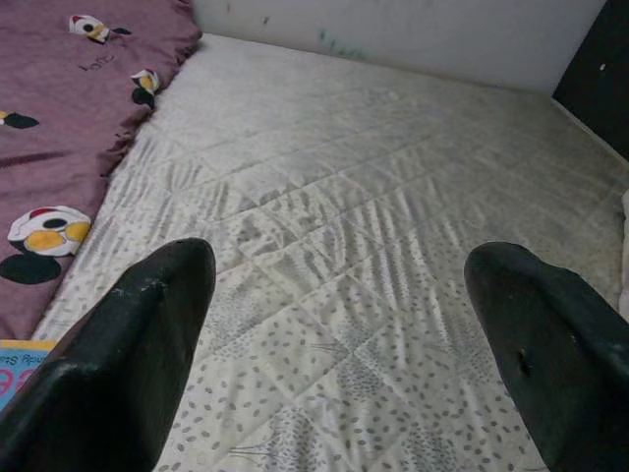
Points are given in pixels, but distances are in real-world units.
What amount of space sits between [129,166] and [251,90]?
412mm

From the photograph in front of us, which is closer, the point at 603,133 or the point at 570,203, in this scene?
the point at 570,203

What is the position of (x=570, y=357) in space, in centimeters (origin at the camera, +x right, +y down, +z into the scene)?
(3.9, 1.9, 6.2)

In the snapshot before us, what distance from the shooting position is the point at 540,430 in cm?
7.3

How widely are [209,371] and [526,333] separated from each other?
40.1cm

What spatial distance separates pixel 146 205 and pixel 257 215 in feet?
0.546

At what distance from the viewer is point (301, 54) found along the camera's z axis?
1224mm

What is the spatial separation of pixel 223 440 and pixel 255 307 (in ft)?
0.522

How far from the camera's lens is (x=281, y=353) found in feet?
1.487

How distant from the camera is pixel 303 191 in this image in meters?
0.696

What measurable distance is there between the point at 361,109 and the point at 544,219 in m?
0.495

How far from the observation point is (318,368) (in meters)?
0.447

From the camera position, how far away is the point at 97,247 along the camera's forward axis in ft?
1.714

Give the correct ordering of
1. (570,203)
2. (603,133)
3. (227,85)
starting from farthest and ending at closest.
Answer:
1. (603,133)
2. (227,85)
3. (570,203)

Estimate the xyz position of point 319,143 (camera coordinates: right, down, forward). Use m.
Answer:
(0.003, -0.198, 0.837)

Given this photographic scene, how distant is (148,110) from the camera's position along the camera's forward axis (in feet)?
2.570

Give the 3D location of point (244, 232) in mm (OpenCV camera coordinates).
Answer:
(-110, -7, 592)

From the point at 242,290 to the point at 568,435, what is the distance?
1.536ft

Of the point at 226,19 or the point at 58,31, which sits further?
the point at 226,19

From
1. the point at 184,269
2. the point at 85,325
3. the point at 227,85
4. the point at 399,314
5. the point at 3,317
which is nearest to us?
the point at 85,325

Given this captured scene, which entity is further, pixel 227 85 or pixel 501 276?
pixel 227 85

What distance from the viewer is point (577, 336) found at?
0.199 ft

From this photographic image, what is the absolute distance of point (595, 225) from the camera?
79.9 cm
